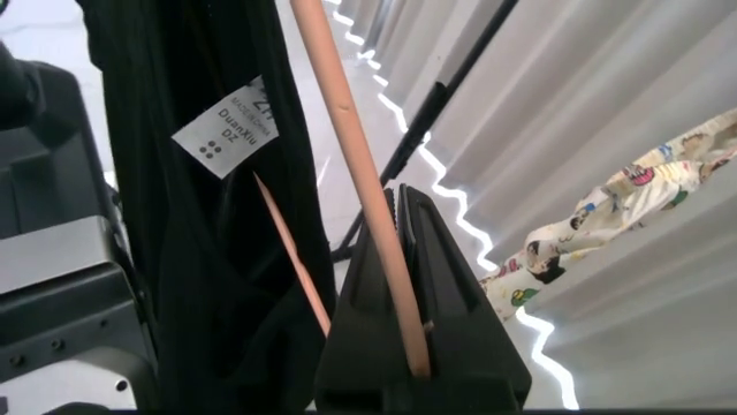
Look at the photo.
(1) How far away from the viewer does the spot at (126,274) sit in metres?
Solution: 0.33 meters
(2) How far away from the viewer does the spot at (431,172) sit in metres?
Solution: 1.51 meters
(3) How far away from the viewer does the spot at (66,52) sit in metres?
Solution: 1.31 meters
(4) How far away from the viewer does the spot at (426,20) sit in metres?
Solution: 1.34 meters
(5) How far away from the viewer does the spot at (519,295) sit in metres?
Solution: 0.66 meters
